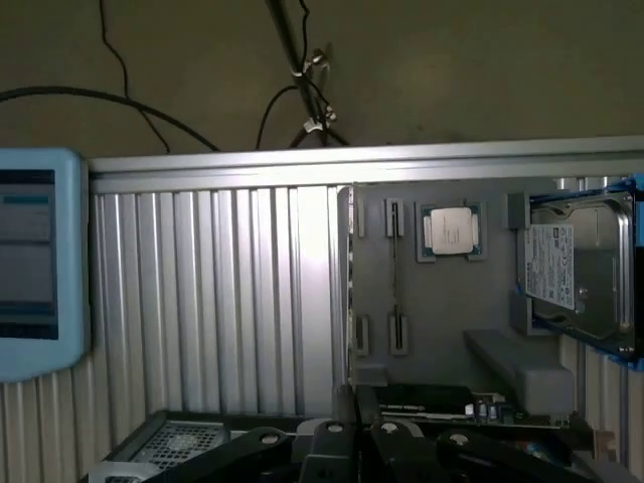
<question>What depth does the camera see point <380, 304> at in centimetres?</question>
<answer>Around 38.9 cm.</answer>
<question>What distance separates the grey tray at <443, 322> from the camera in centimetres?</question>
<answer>Around 38.6 cm.</answer>
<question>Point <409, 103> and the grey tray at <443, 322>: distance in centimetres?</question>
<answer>Around 97.9 cm.</answer>
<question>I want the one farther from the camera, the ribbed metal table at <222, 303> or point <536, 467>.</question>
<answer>The ribbed metal table at <222, 303>.</answer>
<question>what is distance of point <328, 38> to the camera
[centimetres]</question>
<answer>Around 122.3 cm.</answer>
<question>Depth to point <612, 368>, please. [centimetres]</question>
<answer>Around 38.0 cm.</answer>
